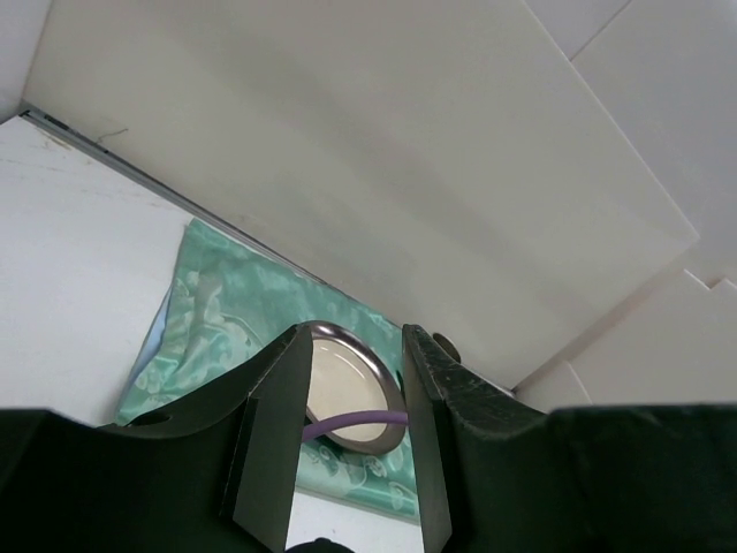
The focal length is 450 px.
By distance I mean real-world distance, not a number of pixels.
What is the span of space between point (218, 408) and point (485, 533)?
48mm

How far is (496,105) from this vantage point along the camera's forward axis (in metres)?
0.727

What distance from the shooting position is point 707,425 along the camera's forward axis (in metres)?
0.033

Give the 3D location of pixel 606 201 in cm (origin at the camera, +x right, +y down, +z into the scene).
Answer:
(45.4, -15.9, 86.7)

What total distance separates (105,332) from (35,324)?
0.063 meters

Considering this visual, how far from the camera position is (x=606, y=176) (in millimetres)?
836

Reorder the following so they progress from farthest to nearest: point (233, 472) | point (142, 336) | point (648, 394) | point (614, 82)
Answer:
point (648, 394), point (614, 82), point (142, 336), point (233, 472)

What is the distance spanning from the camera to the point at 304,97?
2.234 feet

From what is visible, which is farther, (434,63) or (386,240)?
(386,240)

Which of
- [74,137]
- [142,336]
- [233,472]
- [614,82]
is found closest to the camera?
[233,472]

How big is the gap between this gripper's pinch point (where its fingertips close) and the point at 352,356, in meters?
0.580

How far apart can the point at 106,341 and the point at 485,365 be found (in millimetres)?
855

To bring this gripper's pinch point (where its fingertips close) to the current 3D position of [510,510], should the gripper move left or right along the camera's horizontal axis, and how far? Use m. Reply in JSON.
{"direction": "right", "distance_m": 0.020}

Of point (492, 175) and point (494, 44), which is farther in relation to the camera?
point (492, 175)

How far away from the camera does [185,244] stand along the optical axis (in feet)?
2.140

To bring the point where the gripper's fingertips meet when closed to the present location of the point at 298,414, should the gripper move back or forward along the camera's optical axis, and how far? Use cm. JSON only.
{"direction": "back", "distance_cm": 2.6}

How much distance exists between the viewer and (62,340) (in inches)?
17.20

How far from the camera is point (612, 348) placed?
1.031 m

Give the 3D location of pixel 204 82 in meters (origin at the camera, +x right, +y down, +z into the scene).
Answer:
(-0.244, -0.292, 0.651)

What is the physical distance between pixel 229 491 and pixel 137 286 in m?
0.548

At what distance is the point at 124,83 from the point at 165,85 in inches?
2.16

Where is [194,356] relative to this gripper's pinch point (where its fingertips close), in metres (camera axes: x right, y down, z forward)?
(-0.196, 0.067, 0.359)

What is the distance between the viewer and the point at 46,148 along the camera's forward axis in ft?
1.984

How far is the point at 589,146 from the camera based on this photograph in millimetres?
794

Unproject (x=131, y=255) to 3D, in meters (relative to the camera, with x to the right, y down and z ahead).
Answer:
(-0.308, -0.036, 0.575)

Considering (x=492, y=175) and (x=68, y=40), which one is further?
(x=492, y=175)

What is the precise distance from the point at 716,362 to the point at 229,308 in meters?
0.892
